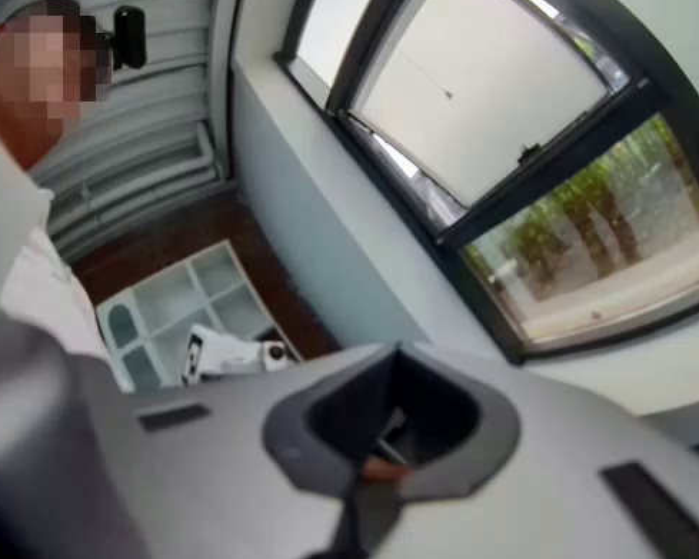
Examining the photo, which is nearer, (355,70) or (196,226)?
(355,70)

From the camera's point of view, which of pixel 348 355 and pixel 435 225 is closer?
pixel 348 355

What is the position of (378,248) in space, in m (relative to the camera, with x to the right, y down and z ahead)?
(0.101, -0.112, 0.765)

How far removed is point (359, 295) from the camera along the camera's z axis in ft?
3.160

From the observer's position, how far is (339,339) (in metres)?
1.730

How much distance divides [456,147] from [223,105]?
164.4cm

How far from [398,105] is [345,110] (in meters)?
0.252

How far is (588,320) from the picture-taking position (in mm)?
614

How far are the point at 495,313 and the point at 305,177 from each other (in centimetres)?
99.6

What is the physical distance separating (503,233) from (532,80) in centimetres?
64.2

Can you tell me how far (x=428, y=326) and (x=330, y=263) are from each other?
1.733 feet

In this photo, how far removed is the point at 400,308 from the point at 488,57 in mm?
977

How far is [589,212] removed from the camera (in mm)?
458

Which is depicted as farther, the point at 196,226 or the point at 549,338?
the point at 196,226

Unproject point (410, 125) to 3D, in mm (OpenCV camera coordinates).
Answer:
(257, -696, 787)

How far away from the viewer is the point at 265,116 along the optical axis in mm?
836

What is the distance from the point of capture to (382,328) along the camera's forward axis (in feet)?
3.136

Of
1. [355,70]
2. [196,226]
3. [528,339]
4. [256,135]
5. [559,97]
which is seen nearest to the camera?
[559,97]

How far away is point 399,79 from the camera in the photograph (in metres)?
0.644

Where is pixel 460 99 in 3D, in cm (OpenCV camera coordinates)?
(41.4, -70.0, 58.1)

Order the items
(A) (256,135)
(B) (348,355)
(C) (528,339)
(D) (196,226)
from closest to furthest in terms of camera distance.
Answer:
(B) (348,355), (C) (528,339), (A) (256,135), (D) (196,226)

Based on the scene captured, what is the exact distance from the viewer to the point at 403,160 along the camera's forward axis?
91.5 centimetres

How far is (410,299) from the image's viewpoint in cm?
74.3
